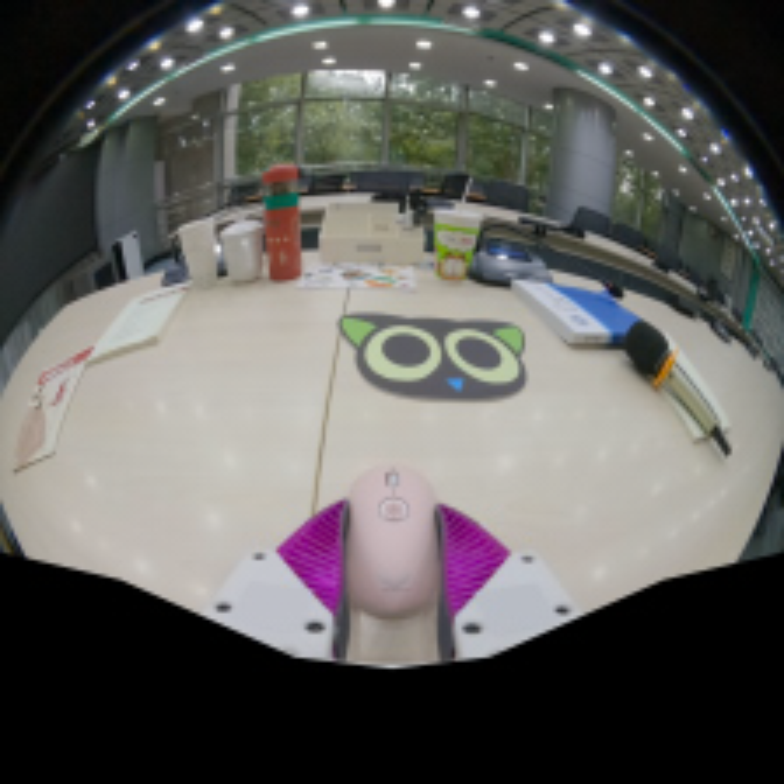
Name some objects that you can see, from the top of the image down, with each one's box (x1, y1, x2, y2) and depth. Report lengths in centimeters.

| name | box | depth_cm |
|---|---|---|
| red bottle | [262, 164, 301, 280] | 40.0 |
| white storage box | [318, 203, 424, 266] | 59.8 |
| green paper cup | [434, 210, 483, 280] | 45.6 |
| white cup | [178, 217, 217, 287] | 43.8 |
| white cup | [220, 220, 262, 284] | 45.2 |
| gray electronic device | [469, 224, 553, 287] | 57.5 |
| white paper | [298, 262, 416, 290] | 54.3 |
| blue and white box | [511, 280, 637, 346] | 43.4 |
| cat face mouse pad | [340, 312, 525, 399] | 34.2 |

